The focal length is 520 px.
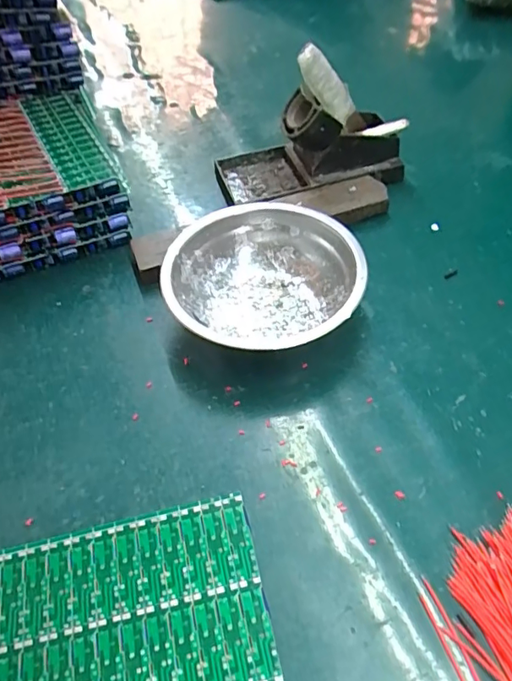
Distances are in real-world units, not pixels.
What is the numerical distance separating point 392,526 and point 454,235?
0.773 feet

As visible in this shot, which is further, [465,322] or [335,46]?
[335,46]

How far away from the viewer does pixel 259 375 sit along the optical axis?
32.8 cm

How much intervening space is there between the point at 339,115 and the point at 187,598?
371 millimetres

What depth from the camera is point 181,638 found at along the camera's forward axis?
22.8 centimetres

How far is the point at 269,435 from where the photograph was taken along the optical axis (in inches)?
11.86

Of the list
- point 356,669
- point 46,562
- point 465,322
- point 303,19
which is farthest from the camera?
point 303,19

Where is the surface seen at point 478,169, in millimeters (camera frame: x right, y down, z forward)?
(192, -148, 444)

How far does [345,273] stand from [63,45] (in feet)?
1.004

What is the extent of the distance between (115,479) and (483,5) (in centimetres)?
68.1

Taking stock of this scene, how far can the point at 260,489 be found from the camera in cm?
28.2

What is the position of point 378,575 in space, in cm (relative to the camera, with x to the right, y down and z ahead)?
(6.0, 11.5, 25.2)

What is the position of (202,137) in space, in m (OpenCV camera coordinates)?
(-0.050, -0.191, 0.490)

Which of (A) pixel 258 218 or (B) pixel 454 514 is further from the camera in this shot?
(A) pixel 258 218

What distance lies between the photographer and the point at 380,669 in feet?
0.747

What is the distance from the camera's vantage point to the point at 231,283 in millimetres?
376

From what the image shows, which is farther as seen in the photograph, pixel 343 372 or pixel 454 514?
pixel 343 372

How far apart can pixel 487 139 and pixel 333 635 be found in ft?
1.402

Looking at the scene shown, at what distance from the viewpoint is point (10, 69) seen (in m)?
0.431

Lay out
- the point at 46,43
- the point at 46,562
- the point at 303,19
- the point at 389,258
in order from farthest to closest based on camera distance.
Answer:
the point at 303,19 > the point at 46,43 > the point at 389,258 > the point at 46,562

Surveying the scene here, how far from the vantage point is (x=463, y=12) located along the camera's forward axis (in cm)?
63.9

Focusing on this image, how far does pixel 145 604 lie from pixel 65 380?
153 millimetres

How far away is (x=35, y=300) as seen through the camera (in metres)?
0.376
